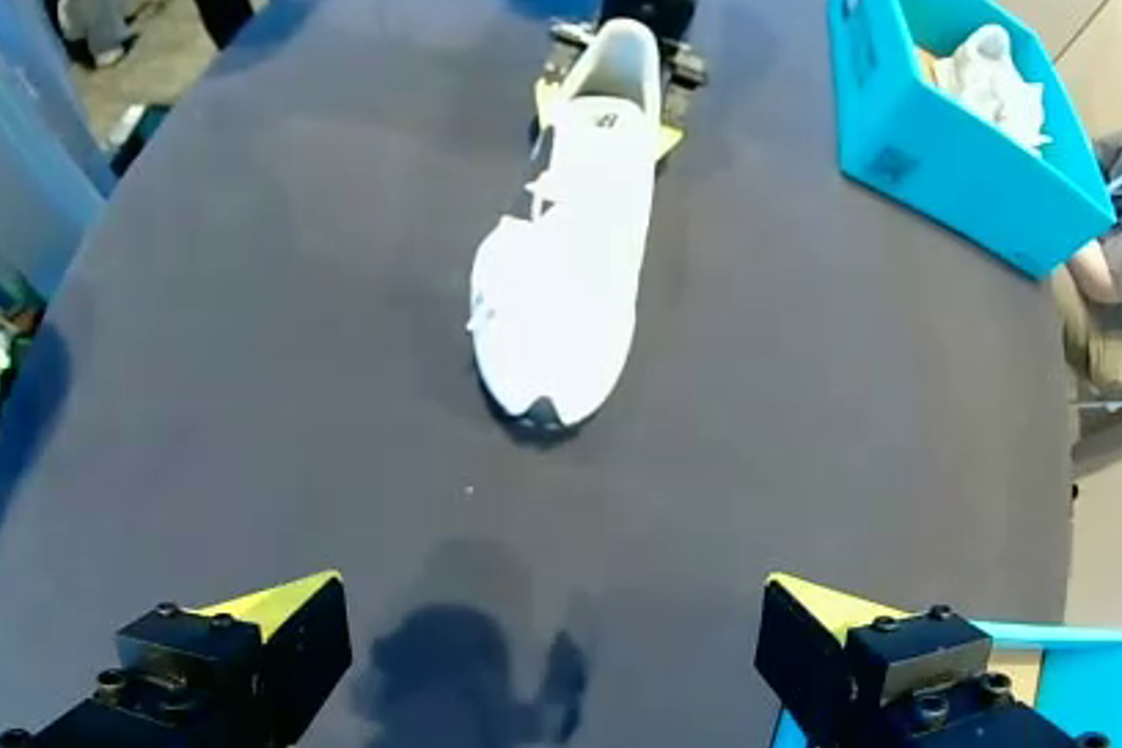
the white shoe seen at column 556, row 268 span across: 0.088 meters
